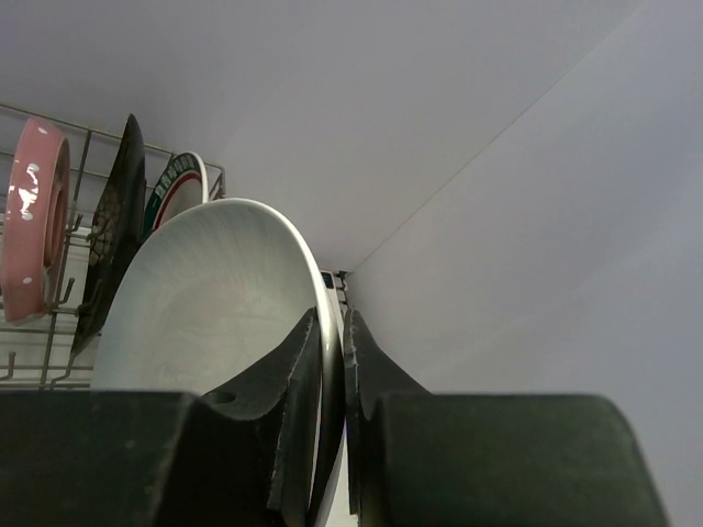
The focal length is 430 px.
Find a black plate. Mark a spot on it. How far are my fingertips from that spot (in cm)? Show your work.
Where the fingertips would meet: pixel (333, 317), depth ≈ 14.9 cm
Black plate: pixel (115, 233), depth ≈ 39.3 cm
Ahead = object depth − fingertip depth = 39.3 − 14.9 = 24.4 cm
Right of the fingertips ≈ -21.1 cm
Down from the fingertips ≈ -5.0 cm
Distance = √(ahead² + right² + down²) = √(24.4² + (-21.1)² + (-5.0)²) = 32.6 cm
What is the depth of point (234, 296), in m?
0.229
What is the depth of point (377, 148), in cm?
57.5
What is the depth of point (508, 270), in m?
0.555
